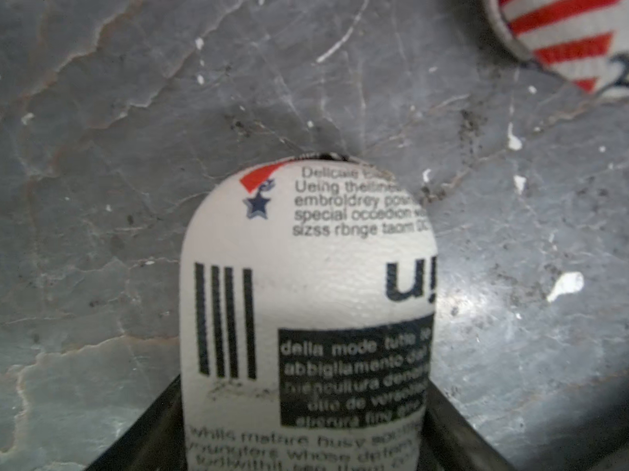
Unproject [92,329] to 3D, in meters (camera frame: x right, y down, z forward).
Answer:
(-0.085, 0.033, 0.096)

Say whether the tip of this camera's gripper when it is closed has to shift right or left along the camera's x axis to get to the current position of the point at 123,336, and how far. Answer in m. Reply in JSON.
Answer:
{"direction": "left", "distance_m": 0.067}

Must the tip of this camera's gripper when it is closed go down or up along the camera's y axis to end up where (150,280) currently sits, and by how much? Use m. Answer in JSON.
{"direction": "up", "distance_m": 0.031}

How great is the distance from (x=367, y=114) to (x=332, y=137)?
0.013 m

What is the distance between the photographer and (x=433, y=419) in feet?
0.210

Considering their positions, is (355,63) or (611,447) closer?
(355,63)

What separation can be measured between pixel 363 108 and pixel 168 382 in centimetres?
11.8

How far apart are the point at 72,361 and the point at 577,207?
189mm

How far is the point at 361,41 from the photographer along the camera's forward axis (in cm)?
8.0

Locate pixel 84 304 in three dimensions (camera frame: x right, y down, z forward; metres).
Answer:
(-0.086, 0.024, 0.094)

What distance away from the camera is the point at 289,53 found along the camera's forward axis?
0.080 meters

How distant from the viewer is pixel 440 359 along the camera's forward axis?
0.101m

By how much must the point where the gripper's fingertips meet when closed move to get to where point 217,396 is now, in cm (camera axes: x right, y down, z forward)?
(-1.5, -1.4, -4.0)

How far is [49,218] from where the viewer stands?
88 millimetres

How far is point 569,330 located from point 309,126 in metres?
0.113

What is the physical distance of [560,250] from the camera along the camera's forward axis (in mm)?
94

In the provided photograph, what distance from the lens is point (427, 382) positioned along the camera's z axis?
0.065m

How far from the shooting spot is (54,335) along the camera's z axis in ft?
0.316

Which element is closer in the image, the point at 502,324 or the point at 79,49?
the point at 79,49

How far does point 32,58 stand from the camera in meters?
0.077

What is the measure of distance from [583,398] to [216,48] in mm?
173

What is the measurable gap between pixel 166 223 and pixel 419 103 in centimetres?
9.2

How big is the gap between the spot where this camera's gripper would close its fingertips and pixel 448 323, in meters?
0.056

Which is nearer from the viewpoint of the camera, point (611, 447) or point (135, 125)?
point (135, 125)

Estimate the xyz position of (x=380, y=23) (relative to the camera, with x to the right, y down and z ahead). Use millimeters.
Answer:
(20, -60, 79)
